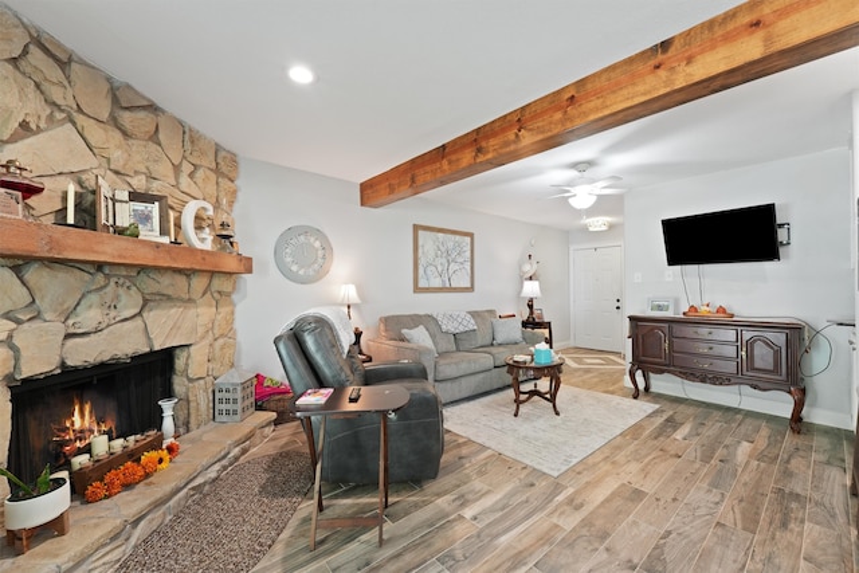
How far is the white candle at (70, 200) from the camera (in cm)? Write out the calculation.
Edges: (70, 181), (70, 225)
Physical size ≈ 21.4 cm
Size in pixels = 225 - 181 = 44 px
Focal length ≈ 360 px
Depth = focal length · physical size / size in pixels = 360 · 21.4 / 44 = 175.1 cm
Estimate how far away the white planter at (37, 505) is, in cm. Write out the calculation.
Edges: (4, 520), (71, 492)
Physical size ≈ 27.7 cm
Size in pixels = √((71 - 4)² + (520 - 492)²) = 73 px
Depth = focal length · physical size / size in pixels = 360 · 27.7 / 73 = 136.6 cm
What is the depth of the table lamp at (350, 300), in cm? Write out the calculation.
Edges: (341, 285), (352, 319)
Physical size ≈ 36.1 cm
Size in pixels = √((352 - 341)² + (319 - 285)²) = 36 px
Depth = focal length · physical size / size in pixels = 360 · 36.1 / 36 = 361.0 cm
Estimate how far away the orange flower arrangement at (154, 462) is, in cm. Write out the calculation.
Edges: (140, 466), (168, 454)
Physical size ≈ 16.8 cm
Size in pixels = √((168 - 140)² + (466 - 454)²) = 30 px
Depth = focal length · physical size / size in pixels = 360 · 16.8 / 30 = 201.6 cm
